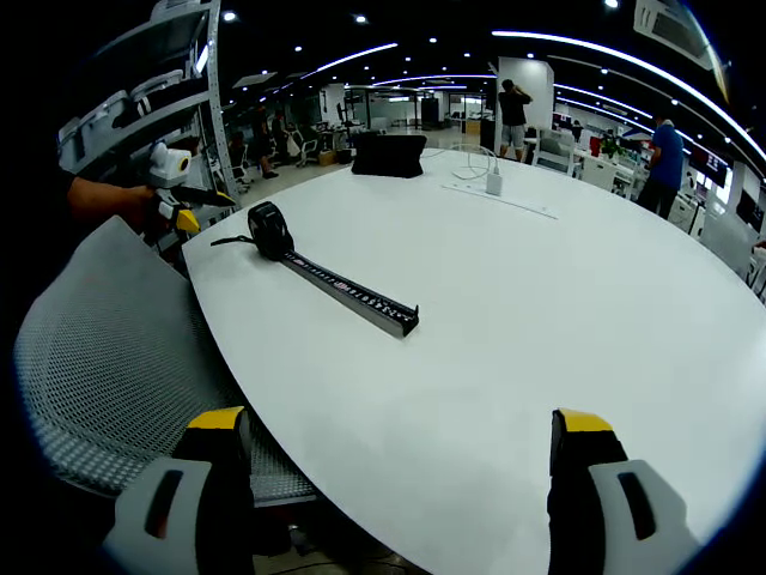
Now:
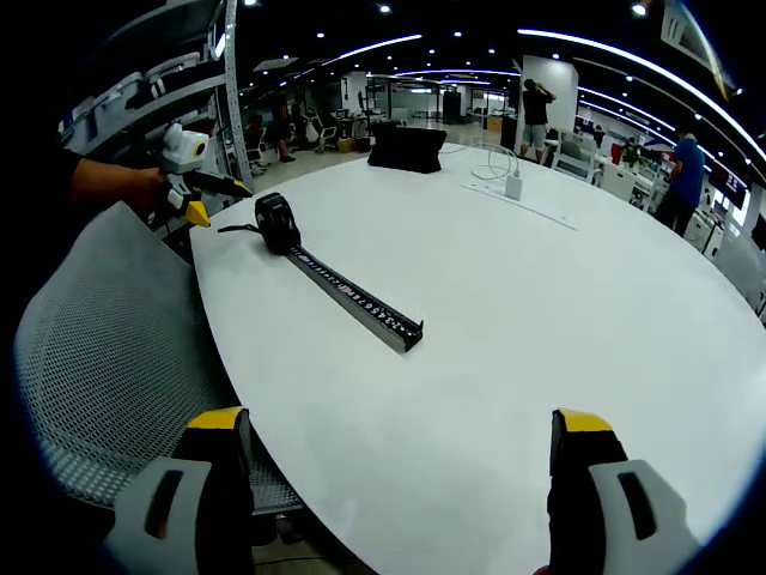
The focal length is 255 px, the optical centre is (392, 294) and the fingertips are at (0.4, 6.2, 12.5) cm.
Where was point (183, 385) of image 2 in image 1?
[187, 381]
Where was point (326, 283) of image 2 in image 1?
[322, 283]
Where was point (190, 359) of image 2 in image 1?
[192, 359]
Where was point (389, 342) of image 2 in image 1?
[387, 328]
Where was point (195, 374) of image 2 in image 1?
[197, 373]
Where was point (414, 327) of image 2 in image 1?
[410, 313]
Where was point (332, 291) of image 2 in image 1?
[329, 289]
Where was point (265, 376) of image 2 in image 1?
[267, 369]
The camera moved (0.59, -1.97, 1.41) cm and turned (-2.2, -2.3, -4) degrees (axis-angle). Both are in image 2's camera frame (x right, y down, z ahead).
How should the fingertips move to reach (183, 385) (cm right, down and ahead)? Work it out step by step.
In image 1: (187, 381)
Lens distortion: too large to triangulate
Estimated depth ≈ 16.3 cm
Right of the camera ≈ -19.2 cm
Down from the camera ≈ 8.3 cm
Offset = (right, down, depth) − fingertips = (-19.2, 8.3, 16.3) − (0.4, 6.2, 12.5) = (-19.6, 2.1, 3.8) cm
Would the fingertips close on that exact spot? no
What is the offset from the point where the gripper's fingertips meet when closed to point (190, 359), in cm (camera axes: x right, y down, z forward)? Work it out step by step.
In image 1: (192, 359)
Lens distortion: too large to triangulate
Estimated depth ≈ 20.5 cm
Right of the camera ≈ -21.9 cm
Down from the camera ≈ 7.1 cm
Offset = (right, down, depth) − fingertips = (-21.9, 7.1, 20.5) − (0.4, 6.2, 12.5) = (-22.3, 0.9, 8.0) cm
Would the fingertips close on that exact spot? no
